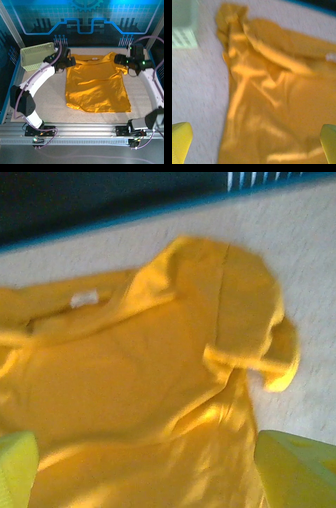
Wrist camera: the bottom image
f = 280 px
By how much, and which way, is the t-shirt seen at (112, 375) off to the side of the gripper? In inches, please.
left: 1.7
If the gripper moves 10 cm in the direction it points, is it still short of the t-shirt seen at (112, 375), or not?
yes
